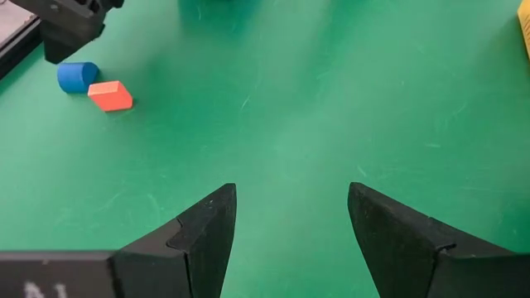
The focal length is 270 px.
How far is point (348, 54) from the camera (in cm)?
32.1
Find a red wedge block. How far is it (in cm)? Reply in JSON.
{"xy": [110, 96], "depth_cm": 27.8}
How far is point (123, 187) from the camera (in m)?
0.26
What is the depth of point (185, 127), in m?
0.28
